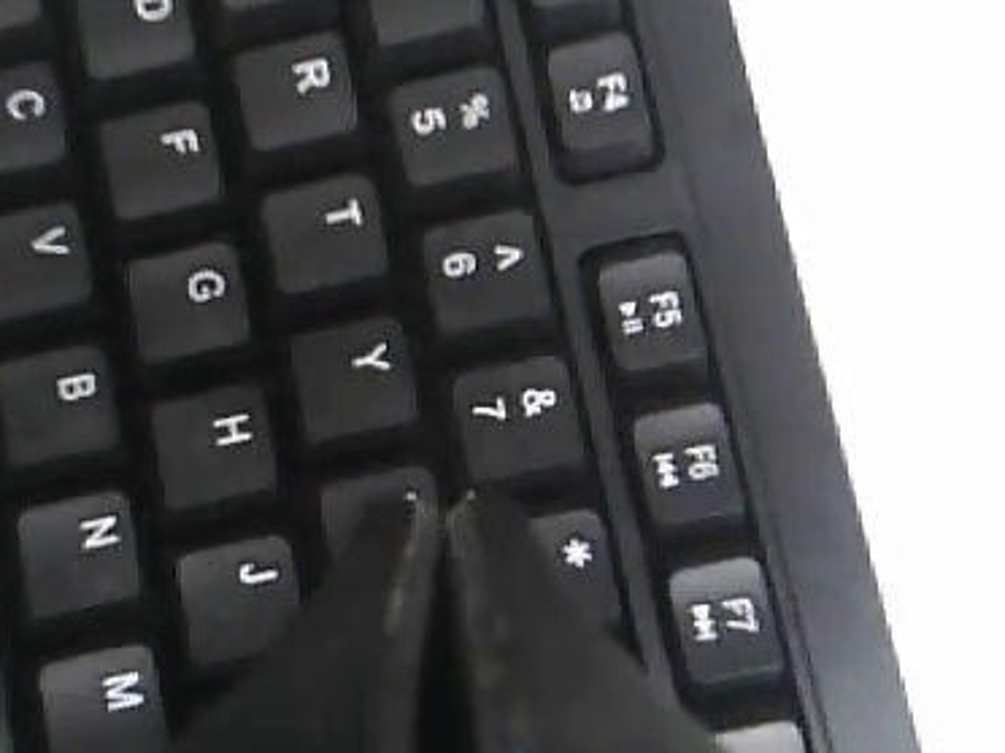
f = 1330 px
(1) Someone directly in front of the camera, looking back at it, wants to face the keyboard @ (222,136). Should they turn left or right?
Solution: Right
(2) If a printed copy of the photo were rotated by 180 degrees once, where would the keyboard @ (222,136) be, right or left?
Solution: Right
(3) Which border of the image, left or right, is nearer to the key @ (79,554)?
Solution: Left
